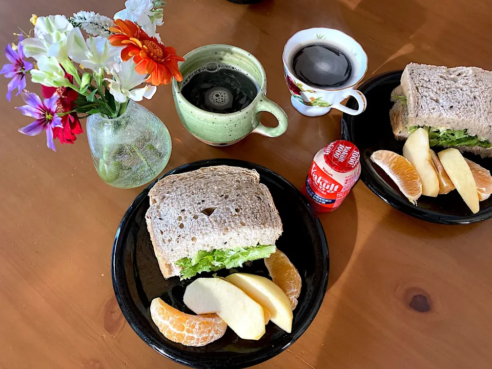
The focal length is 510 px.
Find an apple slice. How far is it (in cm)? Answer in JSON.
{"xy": [227, 305], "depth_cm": 44.9}
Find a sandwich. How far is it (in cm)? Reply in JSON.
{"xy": [211, 221], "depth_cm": 46.7}
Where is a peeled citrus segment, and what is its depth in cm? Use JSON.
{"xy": [186, 325], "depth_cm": 44.2}
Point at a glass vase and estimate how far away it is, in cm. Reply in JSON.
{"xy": [129, 146], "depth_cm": 48.2}
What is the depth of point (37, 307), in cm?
48.5
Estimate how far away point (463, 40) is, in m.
0.644
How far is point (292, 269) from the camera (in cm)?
47.8
